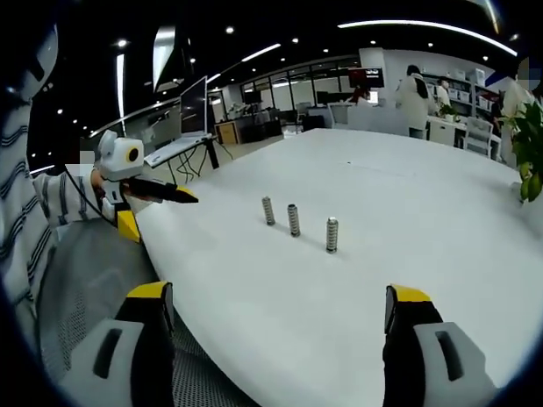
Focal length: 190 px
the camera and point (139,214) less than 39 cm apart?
No.
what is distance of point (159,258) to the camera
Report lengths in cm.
31.7 cm.
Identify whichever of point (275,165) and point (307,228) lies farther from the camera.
Point (275,165).
